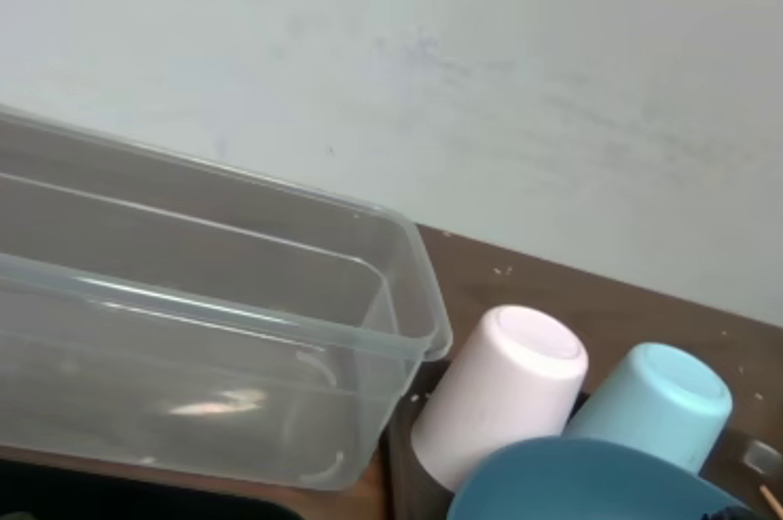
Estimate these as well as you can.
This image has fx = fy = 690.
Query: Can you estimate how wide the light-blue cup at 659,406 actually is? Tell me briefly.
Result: The physical width of the light-blue cup at 659,406 comes out to 61 millimetres.
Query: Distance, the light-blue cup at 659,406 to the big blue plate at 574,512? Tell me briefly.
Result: From the light-blue cup at 659,406 to the big blue plate at 574,512 it is 68 millimetres.
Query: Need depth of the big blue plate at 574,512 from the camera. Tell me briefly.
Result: The big blue plate at 574,512 sits 342 millimetres from the camera.
